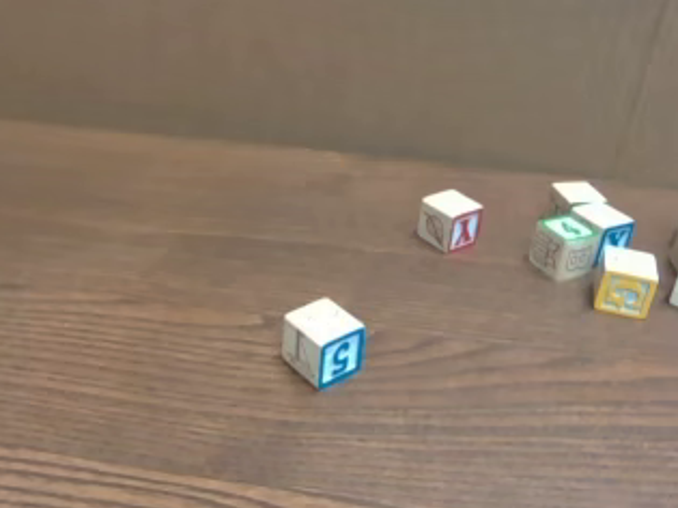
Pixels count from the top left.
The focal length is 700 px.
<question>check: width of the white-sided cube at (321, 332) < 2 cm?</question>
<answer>No.</answer>
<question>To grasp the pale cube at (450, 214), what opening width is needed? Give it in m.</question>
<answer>Approximately 0.04 m.</answer>
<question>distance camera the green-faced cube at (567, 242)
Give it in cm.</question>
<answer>Approximately 44 cm.</answer>
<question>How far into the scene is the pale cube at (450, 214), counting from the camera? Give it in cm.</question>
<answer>Approximately 47 cm.</answer>
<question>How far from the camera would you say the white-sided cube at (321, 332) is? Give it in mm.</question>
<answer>Approximately 348 mm.</answer>
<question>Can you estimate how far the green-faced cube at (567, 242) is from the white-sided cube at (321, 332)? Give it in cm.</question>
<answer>Approximately 19 cm.</answer>
